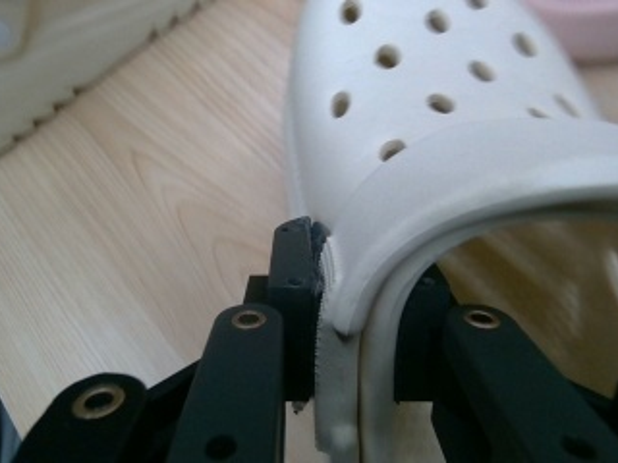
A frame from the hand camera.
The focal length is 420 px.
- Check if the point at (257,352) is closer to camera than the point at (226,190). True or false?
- true
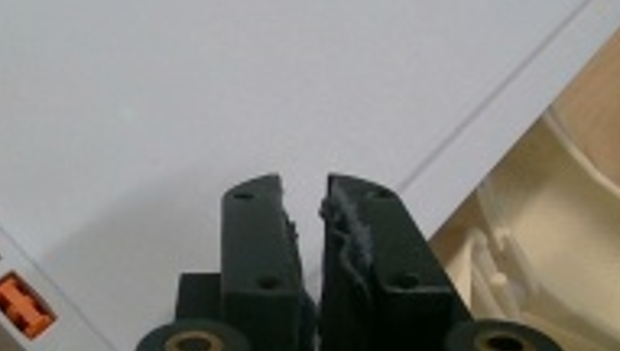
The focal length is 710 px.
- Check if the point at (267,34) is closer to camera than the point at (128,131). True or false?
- false
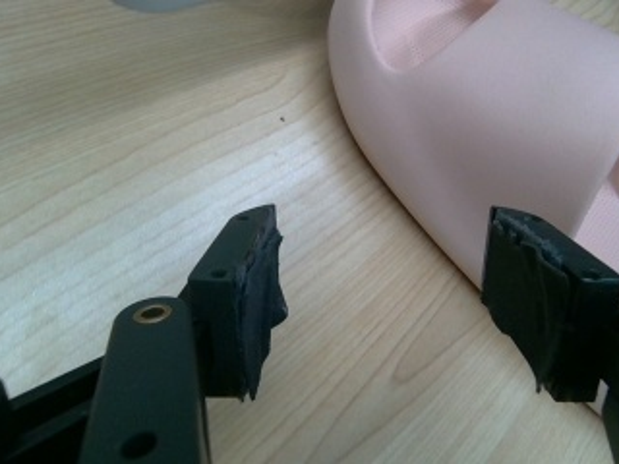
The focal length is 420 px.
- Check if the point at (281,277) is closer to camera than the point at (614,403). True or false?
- false
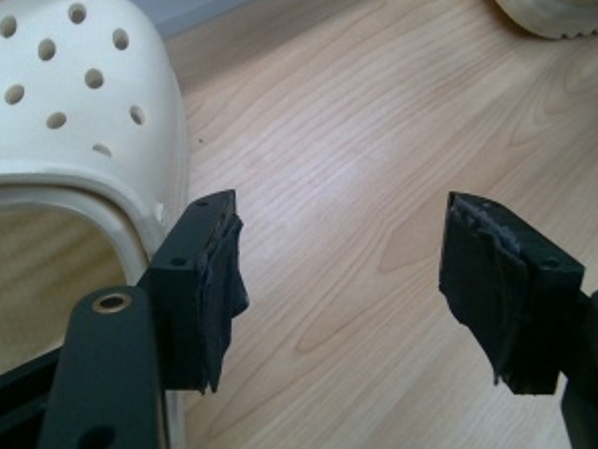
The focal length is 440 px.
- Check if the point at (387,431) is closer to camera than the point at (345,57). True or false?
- true
